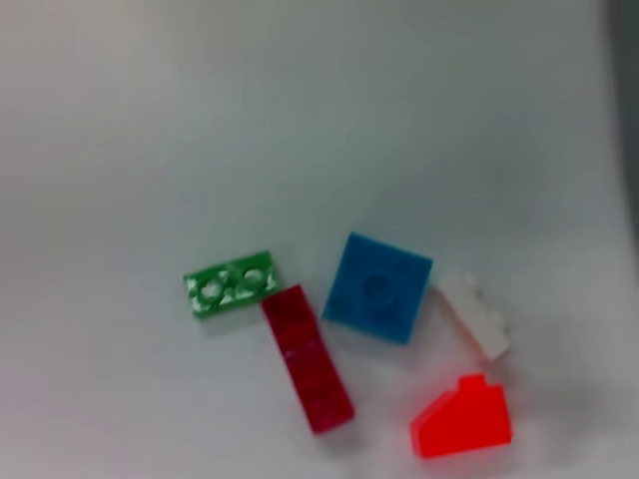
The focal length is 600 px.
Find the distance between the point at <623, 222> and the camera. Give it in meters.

0.234m.

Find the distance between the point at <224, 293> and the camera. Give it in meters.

0.213m.

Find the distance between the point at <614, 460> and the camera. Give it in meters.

0.218m.

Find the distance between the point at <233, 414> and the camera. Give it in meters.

0.211m.

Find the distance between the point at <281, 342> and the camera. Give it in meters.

0.210m.

